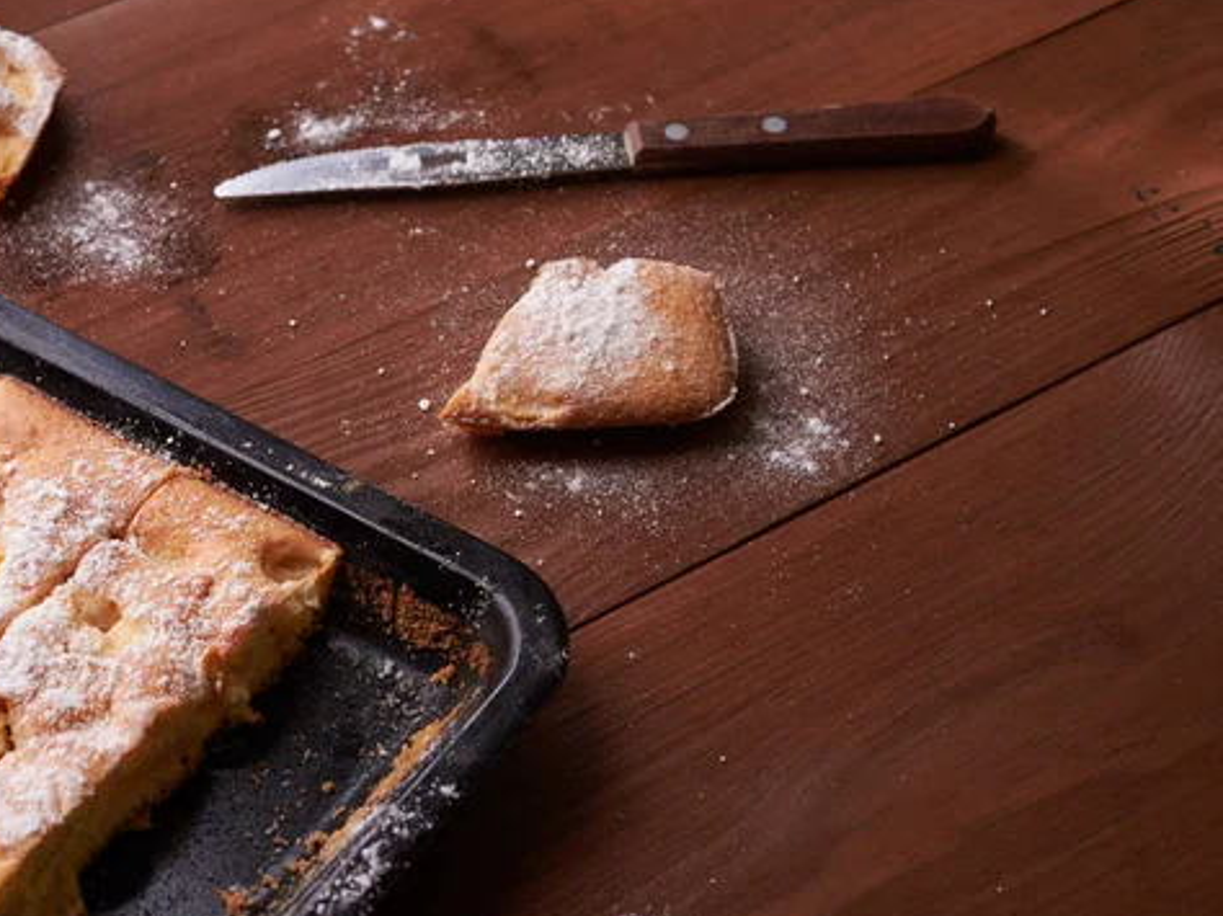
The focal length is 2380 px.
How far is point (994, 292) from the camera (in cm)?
62.7
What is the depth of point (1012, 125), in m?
0.668
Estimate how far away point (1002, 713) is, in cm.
55.2
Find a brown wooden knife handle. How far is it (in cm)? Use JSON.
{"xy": [816, 138], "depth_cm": 64.6}
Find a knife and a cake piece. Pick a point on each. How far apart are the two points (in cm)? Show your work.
Knife: at (641, 150), depth ≈ 64.5 cm
Cake piece: at (602, 352), depth ≈ 59.1 cm
Difference across the image ≈ 5.8 cm
Depth difference = 64.5 - 59.1 = 5.4 cm
Distance = √(difference across the image² + depth difference²) = √(5.8² + 5.4²) = 7.9 cm
